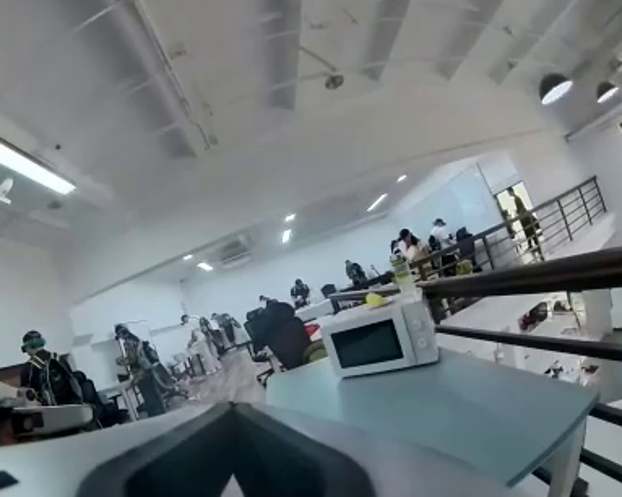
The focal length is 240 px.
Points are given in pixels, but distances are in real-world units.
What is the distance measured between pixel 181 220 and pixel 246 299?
11.851ft

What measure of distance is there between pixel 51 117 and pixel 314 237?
19.074 ft

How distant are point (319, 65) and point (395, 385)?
3440 mm

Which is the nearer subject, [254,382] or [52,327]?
[52,327]

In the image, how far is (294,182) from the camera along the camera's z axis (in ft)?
10.202

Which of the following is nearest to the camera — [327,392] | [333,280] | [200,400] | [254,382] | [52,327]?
[327,392]

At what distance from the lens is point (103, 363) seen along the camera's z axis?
8.300ft

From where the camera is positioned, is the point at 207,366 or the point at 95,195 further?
the point at 207,366

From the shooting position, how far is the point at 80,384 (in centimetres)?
185.0

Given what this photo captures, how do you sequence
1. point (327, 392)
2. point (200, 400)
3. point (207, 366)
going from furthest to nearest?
point (207, 366), point (200, 400), point (327, 392)

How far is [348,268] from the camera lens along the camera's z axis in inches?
256.86

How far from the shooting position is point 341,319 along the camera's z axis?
42.27 inches

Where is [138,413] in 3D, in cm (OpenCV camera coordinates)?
(-261.8, 266.1, 274.0)

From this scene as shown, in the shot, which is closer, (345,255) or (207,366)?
(207,366)

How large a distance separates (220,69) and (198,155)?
111.2 cm

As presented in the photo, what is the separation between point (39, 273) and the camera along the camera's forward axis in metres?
1.949

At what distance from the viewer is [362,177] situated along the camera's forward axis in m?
3.306

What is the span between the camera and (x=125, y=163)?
2389mm

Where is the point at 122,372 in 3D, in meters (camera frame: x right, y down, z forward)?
(-2.574, 1.756, 2.499)

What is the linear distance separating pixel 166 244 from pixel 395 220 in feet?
20.166

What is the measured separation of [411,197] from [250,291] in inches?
197.40

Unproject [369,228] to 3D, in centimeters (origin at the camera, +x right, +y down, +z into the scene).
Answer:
(161.1, -56.2, 697.8)

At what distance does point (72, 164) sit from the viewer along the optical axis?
180.6 cm
